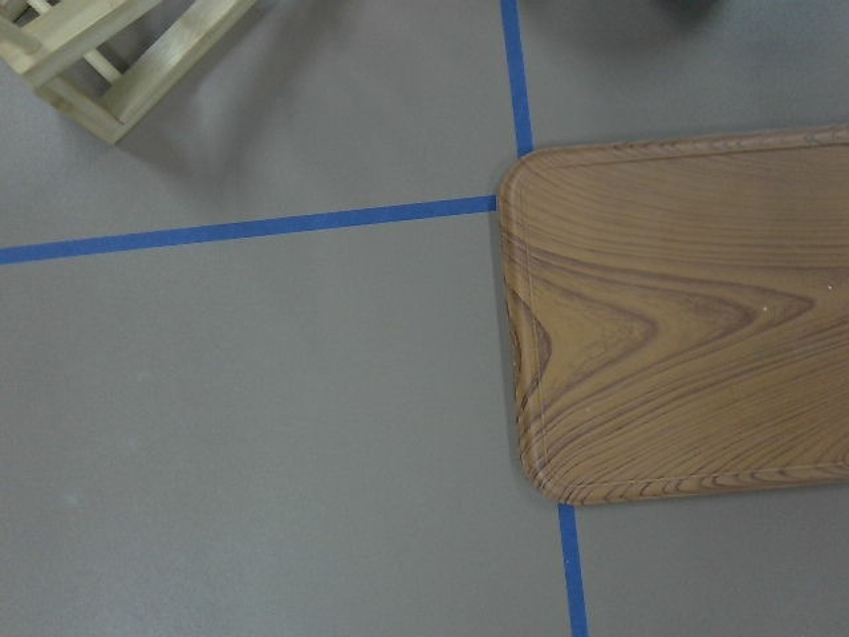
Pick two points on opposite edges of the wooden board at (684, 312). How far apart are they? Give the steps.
Actual size ≈ 21.2 cm
Edges: (672, 142), (698, 493)
Size in pixels = √((698 - 672)² + (493 - 142)²) = 352 px
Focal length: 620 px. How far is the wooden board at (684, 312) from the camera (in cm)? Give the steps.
Depth = focal length × actual size / size in pixels = 620 × 21.2 / 352 = 37.3 cm
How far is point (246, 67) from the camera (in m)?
0.39
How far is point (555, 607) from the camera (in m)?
0.38
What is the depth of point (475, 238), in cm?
38.4
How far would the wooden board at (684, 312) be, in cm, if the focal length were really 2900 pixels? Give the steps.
Depth = focal length × actual size / size in pixels = 2900 × 21.2 / 352 = 174.7 cm
